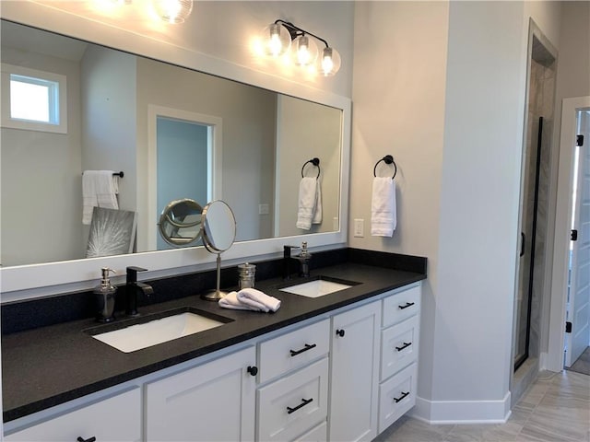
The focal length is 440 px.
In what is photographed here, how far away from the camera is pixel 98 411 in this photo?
3.60 feet

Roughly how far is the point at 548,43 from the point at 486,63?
0.86 metres

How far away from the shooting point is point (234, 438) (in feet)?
4.83

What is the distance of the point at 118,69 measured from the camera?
65.6 inches

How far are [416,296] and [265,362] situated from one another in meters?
1.23

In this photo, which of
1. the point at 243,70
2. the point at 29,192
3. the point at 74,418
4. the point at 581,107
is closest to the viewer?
the point at 74,418

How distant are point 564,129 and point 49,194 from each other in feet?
10.8

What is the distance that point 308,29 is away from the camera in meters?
2.46

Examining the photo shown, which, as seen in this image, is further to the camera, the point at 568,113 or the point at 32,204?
the point at 568,113

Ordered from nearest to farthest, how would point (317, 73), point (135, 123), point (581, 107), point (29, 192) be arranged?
1. point (29, 192)
2. point (135, 123)
3. point (317, 73)
4. point (581, 107)

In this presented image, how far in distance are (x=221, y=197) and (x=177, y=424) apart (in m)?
1.09

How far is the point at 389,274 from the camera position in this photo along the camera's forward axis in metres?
2.50

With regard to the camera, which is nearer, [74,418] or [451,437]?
[74,418]

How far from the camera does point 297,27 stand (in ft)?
7.82

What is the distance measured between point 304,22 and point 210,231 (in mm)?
1324

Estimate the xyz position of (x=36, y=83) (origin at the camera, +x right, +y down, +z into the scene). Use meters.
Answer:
(-0.87, -0.46, 1.47)

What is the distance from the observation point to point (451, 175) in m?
2.46

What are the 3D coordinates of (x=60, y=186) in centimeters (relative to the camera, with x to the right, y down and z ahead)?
(-82, -12, 153)

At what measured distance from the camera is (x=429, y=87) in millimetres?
2479

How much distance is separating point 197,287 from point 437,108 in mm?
1623

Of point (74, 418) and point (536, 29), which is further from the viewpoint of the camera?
point (536, 29)

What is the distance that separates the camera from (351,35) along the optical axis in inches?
109

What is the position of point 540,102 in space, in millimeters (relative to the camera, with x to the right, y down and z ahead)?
(1770, -854, 3148)
